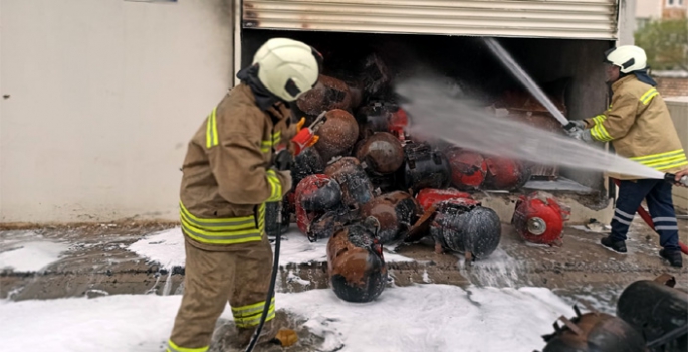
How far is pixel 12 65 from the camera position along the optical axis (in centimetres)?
550

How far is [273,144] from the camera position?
307 centimetres

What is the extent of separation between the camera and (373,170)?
19.0 feet

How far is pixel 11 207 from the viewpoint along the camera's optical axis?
5.66m

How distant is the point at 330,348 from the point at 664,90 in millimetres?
18458

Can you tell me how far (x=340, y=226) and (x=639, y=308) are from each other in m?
2.28

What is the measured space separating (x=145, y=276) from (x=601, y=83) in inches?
217

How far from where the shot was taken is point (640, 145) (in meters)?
4.99

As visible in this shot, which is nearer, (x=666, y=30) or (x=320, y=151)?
(x=320, y=151)

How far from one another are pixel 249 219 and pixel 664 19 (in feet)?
68.3

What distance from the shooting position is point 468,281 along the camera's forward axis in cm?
447

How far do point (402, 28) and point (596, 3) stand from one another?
219cm

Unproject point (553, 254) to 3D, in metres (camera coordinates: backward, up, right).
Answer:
(-5.12, -0.76, 2.03)

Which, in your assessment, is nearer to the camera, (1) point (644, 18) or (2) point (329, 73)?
(2) point (329, 73)

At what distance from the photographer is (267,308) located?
10.2 ft

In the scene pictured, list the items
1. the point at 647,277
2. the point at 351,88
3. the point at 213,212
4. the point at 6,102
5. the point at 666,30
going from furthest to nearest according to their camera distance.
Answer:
the point at 666,30
the point at 351,88
the point at 6,102
the point at 647,277
the point at 213,212

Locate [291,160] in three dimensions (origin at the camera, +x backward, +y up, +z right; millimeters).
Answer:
(-2949, 87, -291)

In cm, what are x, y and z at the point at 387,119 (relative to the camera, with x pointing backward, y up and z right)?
(-641, 69, 52)

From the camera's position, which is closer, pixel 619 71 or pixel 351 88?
pixel 619 71

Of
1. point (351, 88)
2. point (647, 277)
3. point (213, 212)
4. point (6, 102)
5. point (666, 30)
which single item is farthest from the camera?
point (666, 30)

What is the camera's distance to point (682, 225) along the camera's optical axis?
21.4 ft

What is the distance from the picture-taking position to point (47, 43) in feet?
18.1

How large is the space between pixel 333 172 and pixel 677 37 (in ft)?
60.8
